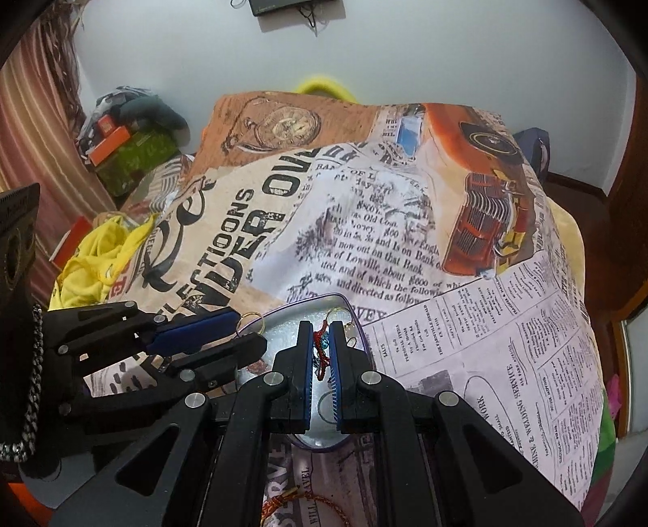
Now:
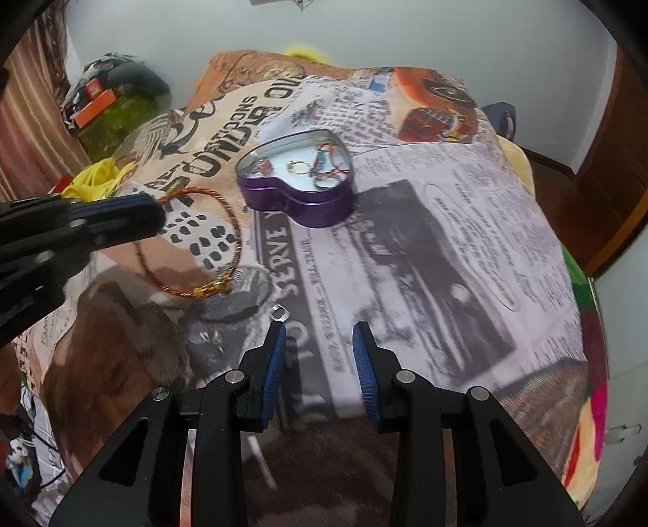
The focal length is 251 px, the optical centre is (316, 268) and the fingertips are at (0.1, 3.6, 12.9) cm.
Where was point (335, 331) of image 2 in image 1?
out of view
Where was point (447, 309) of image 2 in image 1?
out of view
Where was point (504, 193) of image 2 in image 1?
[562, 356]
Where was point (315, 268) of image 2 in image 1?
[315, 507]
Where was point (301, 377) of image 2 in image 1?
out of view
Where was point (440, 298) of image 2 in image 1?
out of view
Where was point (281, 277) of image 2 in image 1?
[279, 509]
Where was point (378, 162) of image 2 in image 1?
[412, 333]
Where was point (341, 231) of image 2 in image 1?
[348, 463]
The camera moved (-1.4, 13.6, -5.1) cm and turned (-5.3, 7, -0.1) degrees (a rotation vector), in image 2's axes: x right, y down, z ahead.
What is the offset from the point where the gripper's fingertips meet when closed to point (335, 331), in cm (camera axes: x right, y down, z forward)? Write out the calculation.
Match in image 1: out of view, so can't triangulate
Depth by eye: about 13.5 cm
Right of the camera = (x - centre x) * depth / focal length = (335 - 316) * 13.5 / 251 = 1.0 cm
Down from the camera = (y - centre y) * depth / focal length = (331 - 268) * 13.5 / 251 = 3.4 cm
From the fingertips = (right, down, depth) - fingertips = (1.0, 3.4, 13.5) - (0.1, 3.6, 12.9) = (0.9, -0.2, 0.6) cm
Between the fingers? maybe
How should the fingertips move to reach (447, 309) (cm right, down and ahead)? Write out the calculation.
Match in image 1: out of view, so can't triangulate
Depth by eye: about 13.1 cm
Right of the camera: about 7.7 cm
Down from the camera: about 2.4 cm
From the fingertips = (right, down, depth) - fingertips = (7.7, 2.4, 13.1) - (0.1, 3.6, 12.9) = (7.6, -1.2, 0.2) cm
Between the fingers? no
